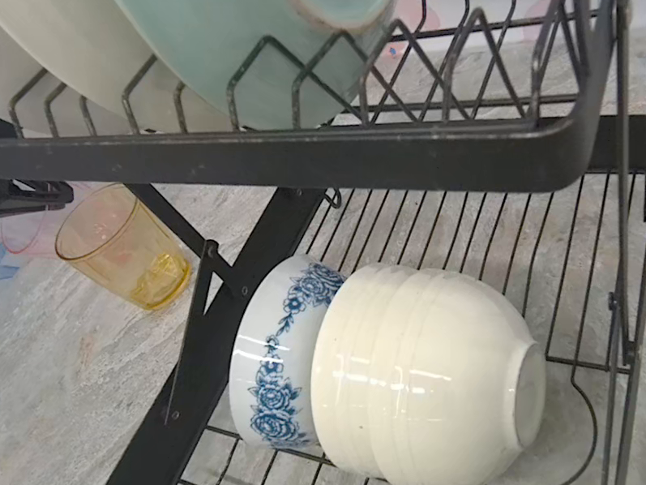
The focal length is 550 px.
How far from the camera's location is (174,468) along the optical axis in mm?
378

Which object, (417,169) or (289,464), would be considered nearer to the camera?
(417,169)

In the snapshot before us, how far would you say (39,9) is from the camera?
7.10 inches

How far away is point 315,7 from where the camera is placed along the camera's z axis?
7.48 inches

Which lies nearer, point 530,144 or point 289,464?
point 530,144

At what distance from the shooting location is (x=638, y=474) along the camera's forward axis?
0.895 feet

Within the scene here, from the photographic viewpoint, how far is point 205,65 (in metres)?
0.174

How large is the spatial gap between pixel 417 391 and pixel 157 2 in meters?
0.174

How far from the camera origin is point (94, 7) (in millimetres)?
186

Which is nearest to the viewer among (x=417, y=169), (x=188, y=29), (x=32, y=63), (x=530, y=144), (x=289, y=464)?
(x=530, y=144)

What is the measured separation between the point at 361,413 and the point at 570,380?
0.150 metres

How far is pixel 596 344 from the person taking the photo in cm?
32.7

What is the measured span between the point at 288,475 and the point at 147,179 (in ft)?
0.805

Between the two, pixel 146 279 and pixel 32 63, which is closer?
pixel 32 63

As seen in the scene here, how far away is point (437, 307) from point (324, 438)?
8.6 cm

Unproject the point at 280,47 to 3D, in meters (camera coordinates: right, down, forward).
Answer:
(-0.012, -0.057, 0.182)

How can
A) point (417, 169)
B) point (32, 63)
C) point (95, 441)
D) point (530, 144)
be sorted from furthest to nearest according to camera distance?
point (95, 441) > point (32, 63) > point (417, 169) > point (530, 144)

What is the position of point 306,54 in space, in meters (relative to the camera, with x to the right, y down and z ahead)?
(-0.004, -0.059, 0.194)

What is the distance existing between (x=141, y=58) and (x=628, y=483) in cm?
30.1

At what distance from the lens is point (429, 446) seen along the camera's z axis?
0.798 feet

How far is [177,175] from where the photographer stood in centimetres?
19.1

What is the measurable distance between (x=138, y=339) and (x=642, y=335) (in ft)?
1.405

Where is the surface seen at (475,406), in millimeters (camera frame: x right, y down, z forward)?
(70, 71, 238)
